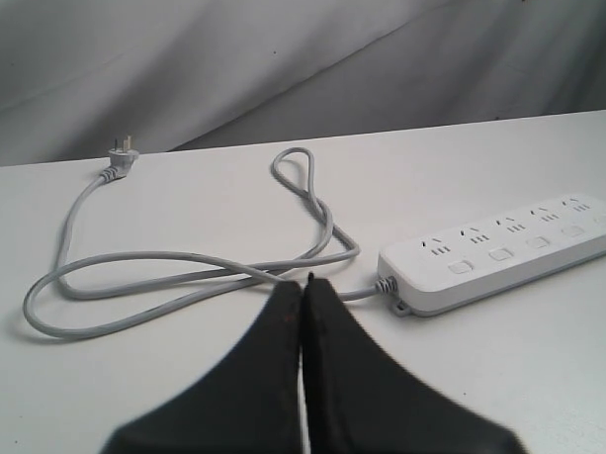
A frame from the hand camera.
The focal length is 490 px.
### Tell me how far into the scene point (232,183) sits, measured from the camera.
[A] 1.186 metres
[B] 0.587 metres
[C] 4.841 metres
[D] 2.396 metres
B

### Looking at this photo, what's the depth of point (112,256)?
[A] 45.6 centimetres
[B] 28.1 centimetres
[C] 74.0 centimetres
A

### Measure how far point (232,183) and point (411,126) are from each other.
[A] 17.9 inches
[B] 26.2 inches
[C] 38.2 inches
B

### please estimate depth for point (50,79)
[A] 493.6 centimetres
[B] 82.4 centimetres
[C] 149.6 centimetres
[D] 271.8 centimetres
B

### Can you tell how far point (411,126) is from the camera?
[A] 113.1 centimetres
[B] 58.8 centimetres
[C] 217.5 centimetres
A

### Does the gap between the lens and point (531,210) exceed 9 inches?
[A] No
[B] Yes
B

